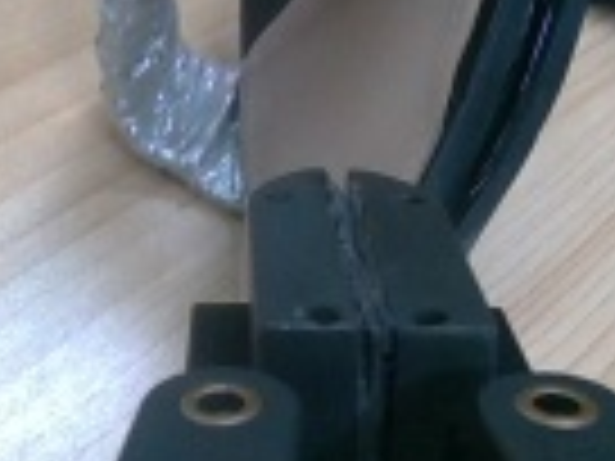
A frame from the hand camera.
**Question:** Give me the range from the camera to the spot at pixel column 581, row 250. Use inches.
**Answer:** 8.7in.

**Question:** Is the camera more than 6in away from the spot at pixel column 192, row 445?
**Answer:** No.

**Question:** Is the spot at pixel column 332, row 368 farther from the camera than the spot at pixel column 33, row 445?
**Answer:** No.

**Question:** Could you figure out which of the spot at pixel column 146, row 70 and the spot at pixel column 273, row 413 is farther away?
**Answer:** The spot at pixel column 146, row 70.

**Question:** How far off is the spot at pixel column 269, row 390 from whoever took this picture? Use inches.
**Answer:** 3.1in.

